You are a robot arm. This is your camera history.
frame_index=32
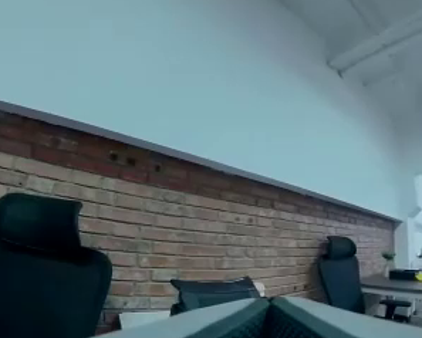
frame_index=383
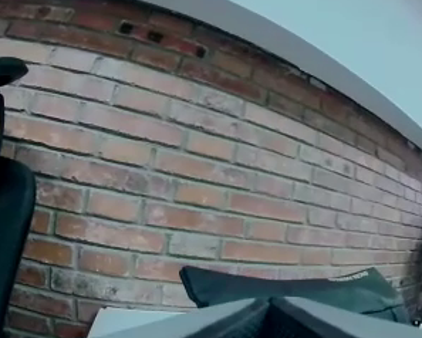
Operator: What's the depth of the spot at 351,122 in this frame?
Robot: Maybe 63.0 cm.
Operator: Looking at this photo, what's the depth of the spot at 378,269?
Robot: 59.5 cm from the camera.
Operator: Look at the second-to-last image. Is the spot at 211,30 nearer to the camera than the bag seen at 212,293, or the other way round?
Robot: The bag seen at 212,293 is closest.
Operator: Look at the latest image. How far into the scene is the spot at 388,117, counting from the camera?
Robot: About 58.9 cm from the camera.
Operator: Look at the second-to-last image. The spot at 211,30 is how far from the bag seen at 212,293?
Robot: It's about 129.7 cm.
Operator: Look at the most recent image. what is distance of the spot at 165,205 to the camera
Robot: About 47.1 cm from the camera.
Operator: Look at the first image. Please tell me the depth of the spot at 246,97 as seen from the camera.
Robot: The camera is 116.4 cm from the spot at 246,97.
